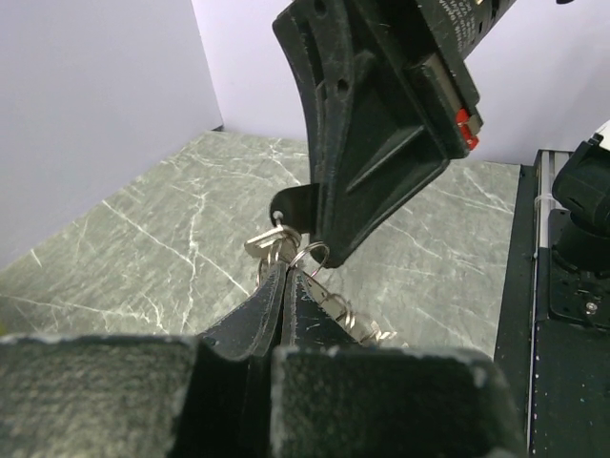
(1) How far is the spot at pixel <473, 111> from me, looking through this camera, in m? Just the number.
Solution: 0.173
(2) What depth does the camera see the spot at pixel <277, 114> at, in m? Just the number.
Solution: 0.872
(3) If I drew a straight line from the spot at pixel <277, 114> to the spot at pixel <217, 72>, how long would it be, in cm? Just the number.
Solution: 17.6
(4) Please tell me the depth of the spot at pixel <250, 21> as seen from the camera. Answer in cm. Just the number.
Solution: 76.4
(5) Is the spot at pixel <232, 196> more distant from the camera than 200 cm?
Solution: no
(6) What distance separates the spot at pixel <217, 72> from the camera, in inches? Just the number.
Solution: 34.5
